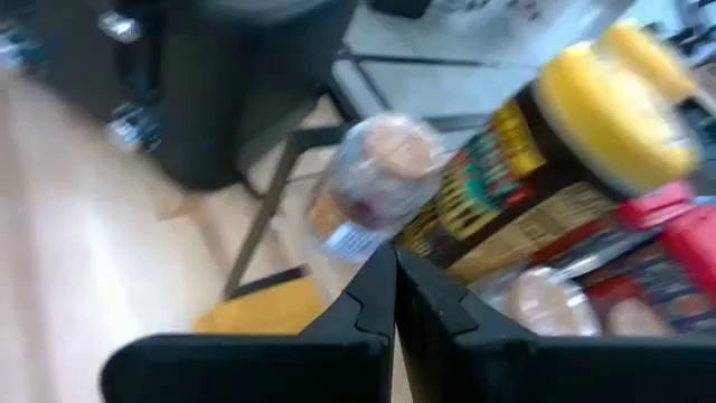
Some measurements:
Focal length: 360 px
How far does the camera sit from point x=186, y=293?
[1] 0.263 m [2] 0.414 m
1
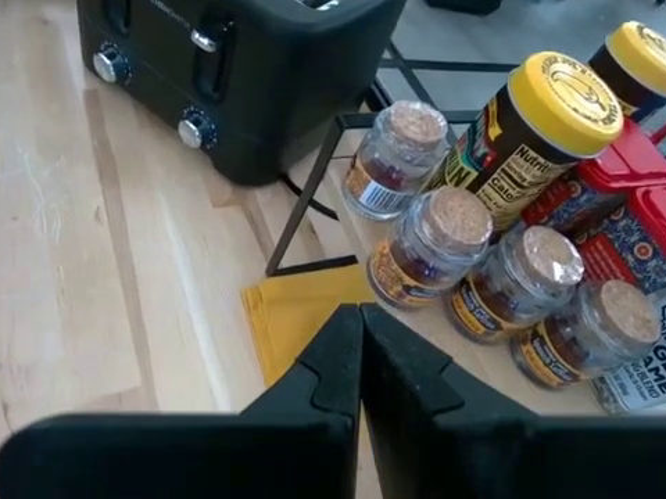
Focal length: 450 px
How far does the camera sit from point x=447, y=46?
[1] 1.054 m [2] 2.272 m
2
